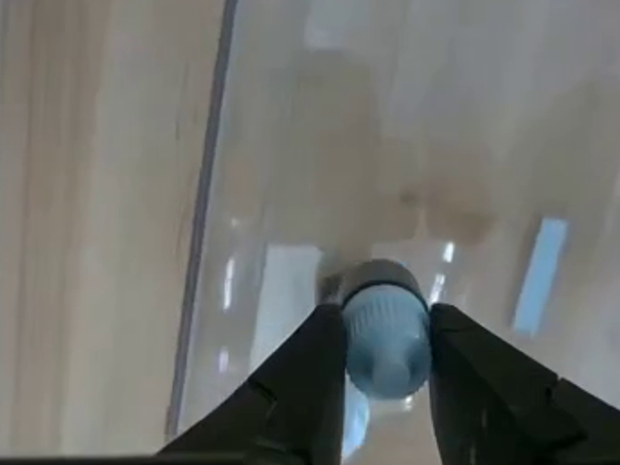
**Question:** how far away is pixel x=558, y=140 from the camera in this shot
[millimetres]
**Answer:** 185

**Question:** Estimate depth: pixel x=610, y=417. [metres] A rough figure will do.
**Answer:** 0.07

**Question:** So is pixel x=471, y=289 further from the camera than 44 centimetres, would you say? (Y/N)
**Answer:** N.

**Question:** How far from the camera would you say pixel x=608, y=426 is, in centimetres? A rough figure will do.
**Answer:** 6

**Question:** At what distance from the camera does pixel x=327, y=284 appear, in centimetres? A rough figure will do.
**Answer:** 20

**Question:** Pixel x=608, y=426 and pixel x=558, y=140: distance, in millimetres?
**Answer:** 141

